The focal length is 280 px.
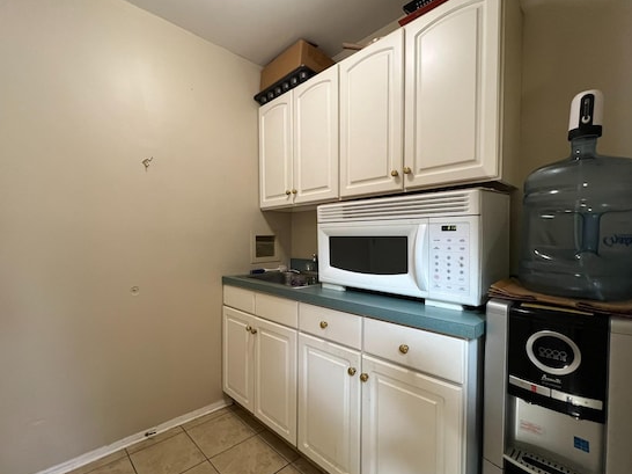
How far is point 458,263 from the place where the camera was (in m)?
1.00

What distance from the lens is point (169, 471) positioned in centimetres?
129

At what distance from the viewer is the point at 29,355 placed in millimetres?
1165

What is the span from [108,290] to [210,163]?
37.7 inches

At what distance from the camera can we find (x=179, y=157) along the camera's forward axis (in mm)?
1667

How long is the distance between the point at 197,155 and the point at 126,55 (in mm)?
605

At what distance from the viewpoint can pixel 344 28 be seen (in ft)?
5.78

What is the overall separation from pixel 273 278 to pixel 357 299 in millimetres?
821

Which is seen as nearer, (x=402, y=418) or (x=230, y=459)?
(x=402, y=418)

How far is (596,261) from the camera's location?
3.01 ft

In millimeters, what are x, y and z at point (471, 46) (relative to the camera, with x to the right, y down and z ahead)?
(562, -692, 1102)

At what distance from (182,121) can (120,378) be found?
1.53m

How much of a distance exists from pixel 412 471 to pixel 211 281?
1.44 meters

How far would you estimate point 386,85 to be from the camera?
1.33 m

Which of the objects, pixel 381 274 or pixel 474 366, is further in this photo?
pixel 381 274

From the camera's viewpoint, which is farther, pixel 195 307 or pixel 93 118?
pixel 195 307

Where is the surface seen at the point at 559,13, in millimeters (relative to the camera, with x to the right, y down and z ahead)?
(956, -880, 1224)

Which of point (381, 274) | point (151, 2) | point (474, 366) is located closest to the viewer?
point (474, 366)

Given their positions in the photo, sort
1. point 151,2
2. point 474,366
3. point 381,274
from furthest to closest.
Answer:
1. point 151,2
2. point 381,274
3. point 474,366

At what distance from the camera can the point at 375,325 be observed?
107 centimetres

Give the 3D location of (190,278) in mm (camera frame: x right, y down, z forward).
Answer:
(-808, 271, 1702)

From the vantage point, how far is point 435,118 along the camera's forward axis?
1185mm

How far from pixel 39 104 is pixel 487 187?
2.02 metres
